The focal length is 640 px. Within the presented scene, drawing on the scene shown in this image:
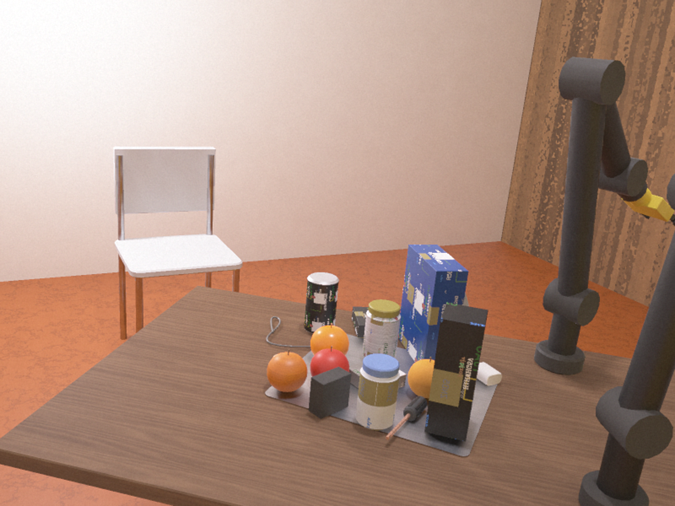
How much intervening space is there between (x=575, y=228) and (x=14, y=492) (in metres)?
1.713

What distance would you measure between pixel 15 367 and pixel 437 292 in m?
2.025

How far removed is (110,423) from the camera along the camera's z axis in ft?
3.301

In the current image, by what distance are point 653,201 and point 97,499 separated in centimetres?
168.0

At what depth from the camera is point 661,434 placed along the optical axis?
835 millimetres

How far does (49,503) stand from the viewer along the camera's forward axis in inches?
72.56

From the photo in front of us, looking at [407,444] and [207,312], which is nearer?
[407,444]

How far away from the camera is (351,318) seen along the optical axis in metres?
1.472

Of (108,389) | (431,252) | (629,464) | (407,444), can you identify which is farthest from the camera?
(431,252)

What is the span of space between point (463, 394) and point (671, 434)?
294 millimetres

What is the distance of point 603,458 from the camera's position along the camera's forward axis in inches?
35.03

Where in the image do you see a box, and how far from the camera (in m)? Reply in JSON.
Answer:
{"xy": [428, 297], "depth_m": 1.218}

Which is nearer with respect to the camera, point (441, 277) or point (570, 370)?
point (441, 277)

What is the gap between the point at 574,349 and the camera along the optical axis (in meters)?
1.299

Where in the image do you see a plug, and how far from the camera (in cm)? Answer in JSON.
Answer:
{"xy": [488, 374], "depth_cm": 121.0}

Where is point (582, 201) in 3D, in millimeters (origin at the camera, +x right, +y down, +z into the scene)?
(448, -93, 1173)

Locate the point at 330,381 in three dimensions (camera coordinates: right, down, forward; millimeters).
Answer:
(-12, 211, 1053)

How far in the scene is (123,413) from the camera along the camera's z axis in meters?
1.035

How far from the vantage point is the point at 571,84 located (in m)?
1.102
